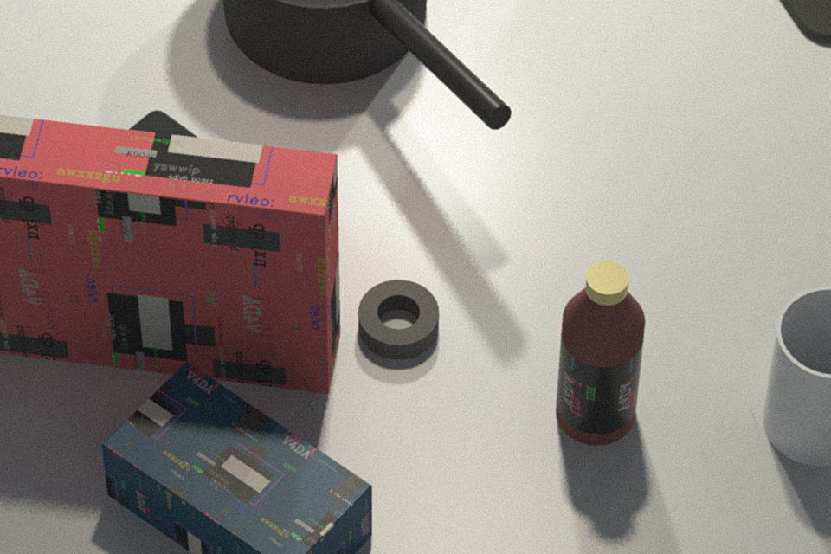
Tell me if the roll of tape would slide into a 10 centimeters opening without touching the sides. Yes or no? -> Yes.
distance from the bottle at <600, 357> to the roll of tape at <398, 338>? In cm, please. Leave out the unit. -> 19
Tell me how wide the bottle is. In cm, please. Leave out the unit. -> 6
